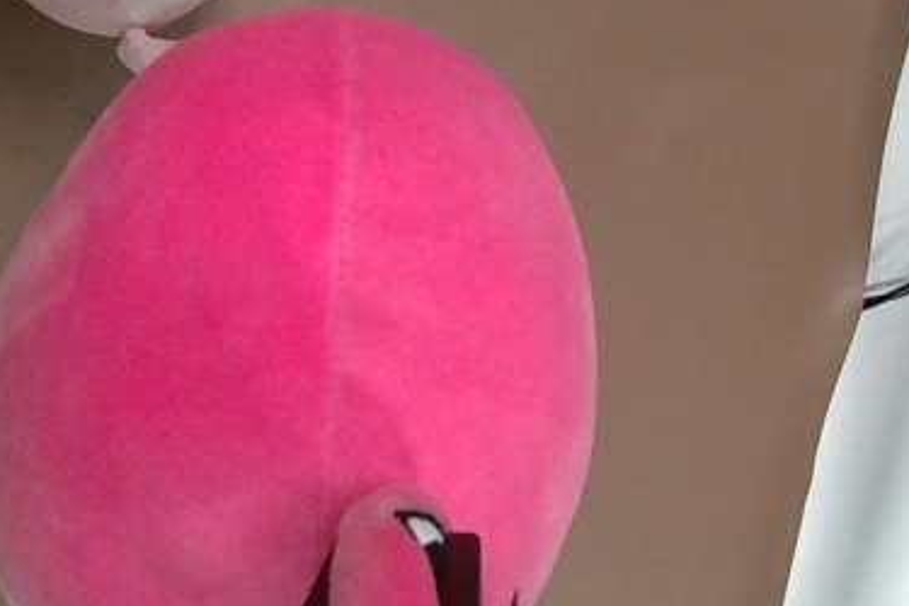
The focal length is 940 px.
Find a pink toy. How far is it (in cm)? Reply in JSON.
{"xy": [292, 309], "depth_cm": 17.3}
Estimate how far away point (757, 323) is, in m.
0.724
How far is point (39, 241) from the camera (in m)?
0.196
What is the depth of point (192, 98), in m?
0.198
